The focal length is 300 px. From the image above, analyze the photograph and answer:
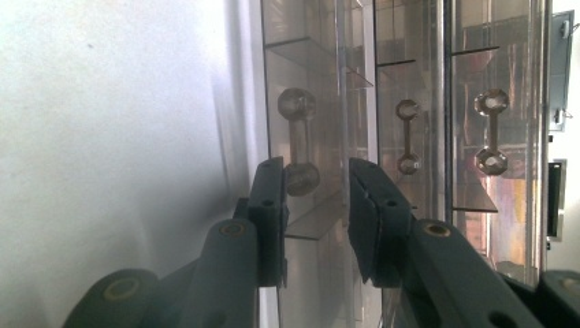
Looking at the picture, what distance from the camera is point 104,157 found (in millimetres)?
70

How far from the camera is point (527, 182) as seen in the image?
12.2 centimetres

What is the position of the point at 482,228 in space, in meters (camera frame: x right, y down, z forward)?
(0.087, 0.030, 0.133)

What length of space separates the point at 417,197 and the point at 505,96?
57 millimetres

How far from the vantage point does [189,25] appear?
92 millimetres

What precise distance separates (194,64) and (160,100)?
1.9 centimetres

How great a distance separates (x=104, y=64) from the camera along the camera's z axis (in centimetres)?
7.0

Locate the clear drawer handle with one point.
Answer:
(297,141)

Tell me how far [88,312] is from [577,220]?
9.629 feet

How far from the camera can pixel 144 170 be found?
3.11 inches

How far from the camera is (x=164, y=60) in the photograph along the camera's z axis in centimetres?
8.5

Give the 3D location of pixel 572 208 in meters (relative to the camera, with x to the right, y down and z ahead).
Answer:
(2.013, 0.320, 2.103)

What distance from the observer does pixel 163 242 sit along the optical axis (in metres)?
0.084

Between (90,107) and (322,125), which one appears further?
(322,125)

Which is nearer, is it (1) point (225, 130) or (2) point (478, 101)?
(1) point (225, 130)

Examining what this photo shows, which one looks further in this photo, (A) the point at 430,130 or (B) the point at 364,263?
(A) the point at 430,130

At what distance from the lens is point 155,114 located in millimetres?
82

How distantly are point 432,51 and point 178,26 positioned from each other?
108 millimetres
